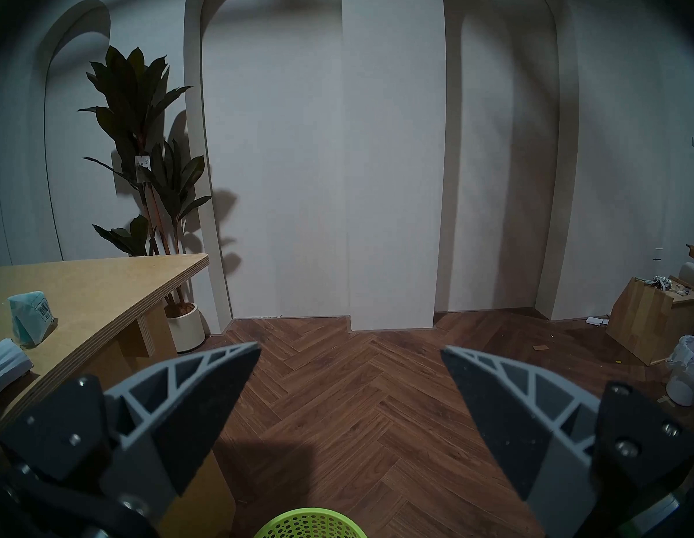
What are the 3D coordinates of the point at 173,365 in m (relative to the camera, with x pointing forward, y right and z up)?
(0.080, -0.052, -0.029)

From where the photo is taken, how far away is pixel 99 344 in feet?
0.880

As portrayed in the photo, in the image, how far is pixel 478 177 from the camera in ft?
5.216

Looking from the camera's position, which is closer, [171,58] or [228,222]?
[171,58]

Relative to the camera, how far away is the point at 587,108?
1.278 meters

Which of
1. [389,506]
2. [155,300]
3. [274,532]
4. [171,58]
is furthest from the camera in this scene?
[171,58]

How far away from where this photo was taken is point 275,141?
1524mm

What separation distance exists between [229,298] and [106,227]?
94.4 centimetres

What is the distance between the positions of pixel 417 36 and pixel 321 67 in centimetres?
51.6

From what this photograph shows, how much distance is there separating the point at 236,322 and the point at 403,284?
1.093m

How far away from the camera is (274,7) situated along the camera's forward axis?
1.293 metres

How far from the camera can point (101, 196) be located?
1591 mm

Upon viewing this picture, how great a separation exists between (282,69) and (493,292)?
1844 mm

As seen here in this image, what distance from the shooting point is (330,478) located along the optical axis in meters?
0.823

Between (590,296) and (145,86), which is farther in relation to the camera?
(590,296)

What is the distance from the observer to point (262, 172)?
1576 millimetres

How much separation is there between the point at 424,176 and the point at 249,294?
1.271 m

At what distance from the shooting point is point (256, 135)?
1514 millimetres

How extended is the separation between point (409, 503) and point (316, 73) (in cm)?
188.7

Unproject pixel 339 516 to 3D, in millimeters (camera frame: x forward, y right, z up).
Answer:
(534, -16, -530)

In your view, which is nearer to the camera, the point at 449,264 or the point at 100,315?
the point at 100,315

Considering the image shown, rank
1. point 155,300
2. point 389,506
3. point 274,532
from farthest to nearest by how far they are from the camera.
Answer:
point 389,506, point 274,532, point 155,300

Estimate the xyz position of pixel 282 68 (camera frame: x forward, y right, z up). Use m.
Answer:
(1.402, -0.348, 1.073)
